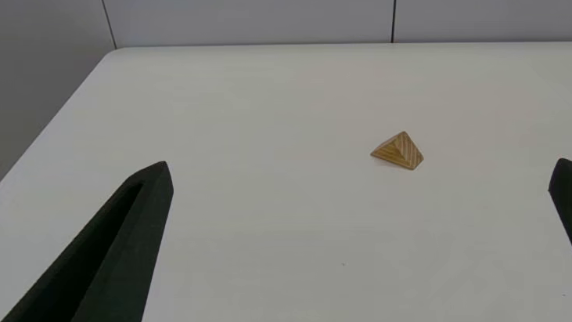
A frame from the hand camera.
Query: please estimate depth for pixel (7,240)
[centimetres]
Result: 42.8
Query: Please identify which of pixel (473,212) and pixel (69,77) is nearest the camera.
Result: pixel (473,212)
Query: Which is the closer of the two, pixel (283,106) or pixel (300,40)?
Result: pixel (283,106)
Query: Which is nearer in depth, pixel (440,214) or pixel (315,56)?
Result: pixel (440,214)
